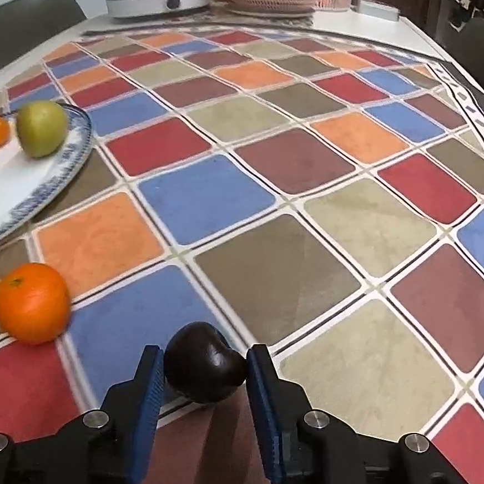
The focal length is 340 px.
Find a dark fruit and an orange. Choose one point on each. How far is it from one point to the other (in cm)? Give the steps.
Dark fruit: pixel (201, 366), depth ≈ 10.6 cm
Orange: pixel (31, 301), depth ≈ 13.9 cm
Offset across the image ≈ 7.8 cm
Depth offset = 13.9 - 10.6 = 3.3 cm
Distance = √(offset across the image² + depth offset²) = √(7.8² + 3.3²) = 8.5 cm
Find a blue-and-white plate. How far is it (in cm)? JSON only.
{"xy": [16, 185], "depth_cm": 23.8}
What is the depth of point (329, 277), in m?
0.171
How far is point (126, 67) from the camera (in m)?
0.383
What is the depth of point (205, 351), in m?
0.108
